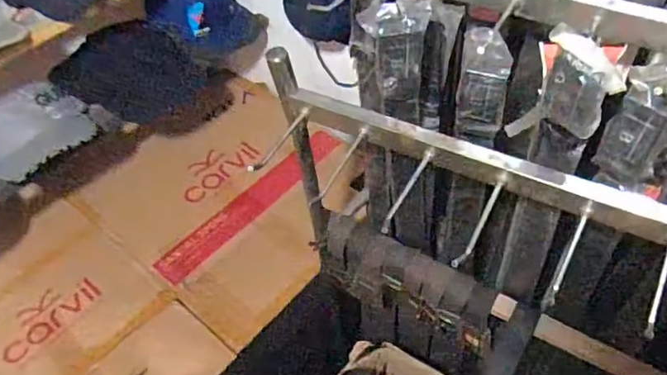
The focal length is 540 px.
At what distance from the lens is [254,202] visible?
44.84 inches

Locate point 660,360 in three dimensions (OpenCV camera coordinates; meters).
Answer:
(0.392, 0.207, 0.618)

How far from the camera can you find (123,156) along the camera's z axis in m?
1.21

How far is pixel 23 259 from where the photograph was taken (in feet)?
3.49

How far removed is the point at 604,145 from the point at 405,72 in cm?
18.7

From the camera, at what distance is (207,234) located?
1.08 m

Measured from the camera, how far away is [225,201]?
1.16m

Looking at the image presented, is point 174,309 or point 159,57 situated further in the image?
point 159,57

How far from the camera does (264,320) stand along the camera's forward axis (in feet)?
3.12

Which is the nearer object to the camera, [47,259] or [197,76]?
[47,259]

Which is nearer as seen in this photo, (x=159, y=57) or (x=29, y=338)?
(x=29, y=338)

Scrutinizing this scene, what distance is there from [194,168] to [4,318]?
42.5 cm

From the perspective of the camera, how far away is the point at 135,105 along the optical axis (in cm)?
117.9

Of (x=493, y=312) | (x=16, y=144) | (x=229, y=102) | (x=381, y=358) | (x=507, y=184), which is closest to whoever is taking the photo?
(x=507, y=184)

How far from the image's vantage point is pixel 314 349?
0.85 m

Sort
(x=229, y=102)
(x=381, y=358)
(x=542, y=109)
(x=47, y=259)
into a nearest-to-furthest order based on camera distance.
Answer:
(x=542, y=109)
(x=381, y=358)
(x=47, y=259)
(x=229, y=102)

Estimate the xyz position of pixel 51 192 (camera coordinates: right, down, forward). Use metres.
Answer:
(-0.563, 0.009, 1.124)

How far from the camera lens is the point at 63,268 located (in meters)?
1.03

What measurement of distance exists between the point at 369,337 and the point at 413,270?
6.38 inches

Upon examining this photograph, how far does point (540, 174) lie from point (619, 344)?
31.9cm

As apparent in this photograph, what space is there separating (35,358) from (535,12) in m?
0.91

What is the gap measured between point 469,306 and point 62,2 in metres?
0.83

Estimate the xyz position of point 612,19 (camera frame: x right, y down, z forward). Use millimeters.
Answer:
(239, -144, 439)
